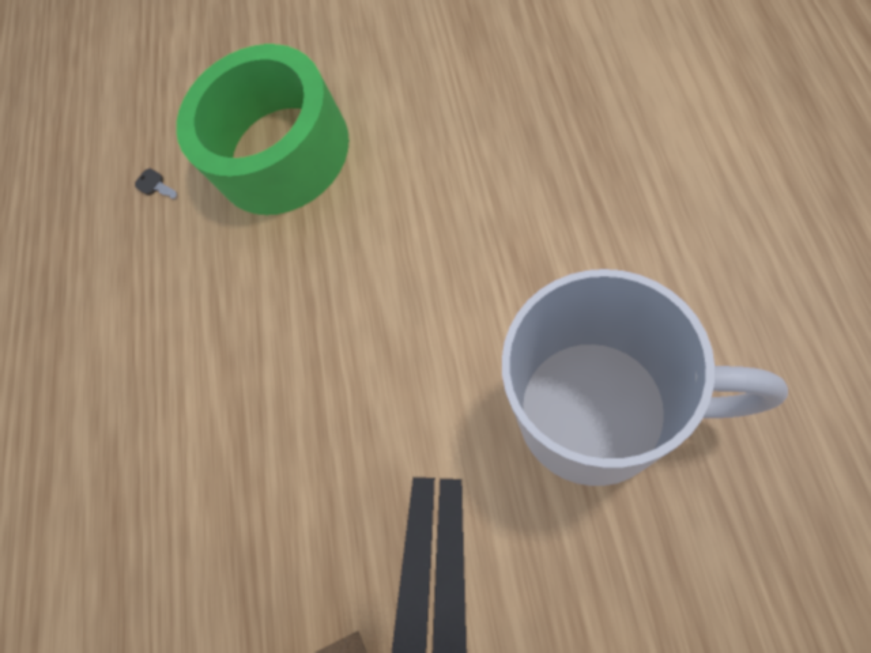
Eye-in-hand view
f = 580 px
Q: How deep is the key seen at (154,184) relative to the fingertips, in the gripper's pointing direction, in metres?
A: 0.310 m.
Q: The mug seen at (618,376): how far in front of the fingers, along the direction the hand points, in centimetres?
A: 17.3 cm.
